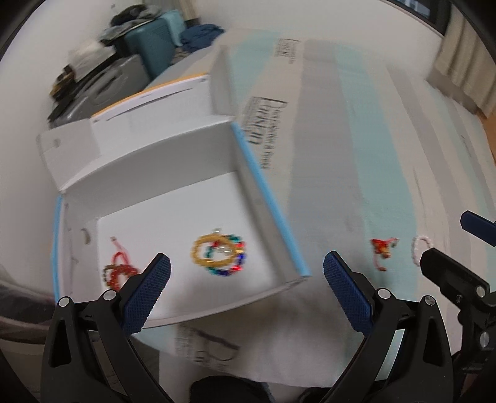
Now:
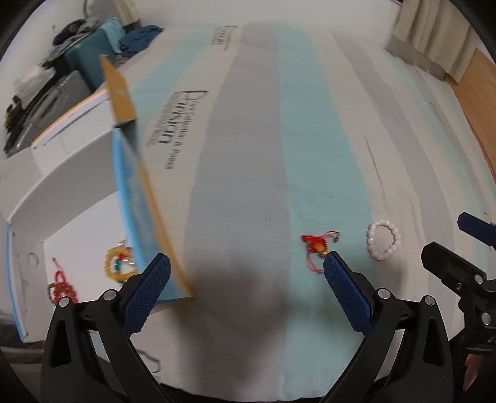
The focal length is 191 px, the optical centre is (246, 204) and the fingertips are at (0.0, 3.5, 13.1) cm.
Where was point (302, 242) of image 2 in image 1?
[371, 245]
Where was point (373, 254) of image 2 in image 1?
[415, 261]
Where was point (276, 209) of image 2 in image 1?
[354, 216]
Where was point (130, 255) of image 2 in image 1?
[229, 244]
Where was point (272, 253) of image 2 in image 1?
[351, 251]
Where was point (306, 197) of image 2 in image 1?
[374, 209]
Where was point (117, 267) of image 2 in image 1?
[208, 254]
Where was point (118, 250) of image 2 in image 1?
[213, 238]
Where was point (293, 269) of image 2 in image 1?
[365, 266]
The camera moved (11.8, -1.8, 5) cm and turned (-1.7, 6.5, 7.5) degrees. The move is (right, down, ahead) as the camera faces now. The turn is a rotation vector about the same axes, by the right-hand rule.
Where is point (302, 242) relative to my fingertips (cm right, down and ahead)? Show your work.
Same point in image 1: (371, 245)
Lens distortion: too large to triangulate
Depth by eye ~ 26.0 cm
Right of the camera ~ 7.9 cm
Down from the camera ~ 5.4 cm
From the fingertips = (right, down, depth) - fingertips = (7.9, 5.4, 26.0) - (0.0, 3.5, 13.1) = (7.9, 1.9, 12.9) cm
Would the fingertips close on that exact spot? no
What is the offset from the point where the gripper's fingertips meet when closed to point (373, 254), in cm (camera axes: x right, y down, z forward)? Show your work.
Same point in image 1: (415, 261)
Lens distortion: too large to triangulate
Depth by eye ~ 24.4 cm
Right of the camera ~ 19.8 cm
Down from the camera ~ 7.9 cm
From the fingertips = (right, down, depth) - fingertips = (19.8, 7.9, 24.4) - (0.0, 3.5, 13.1) = (19.8, 4.4, 11.3) cm
Would the fingertips close on that exact spot? no
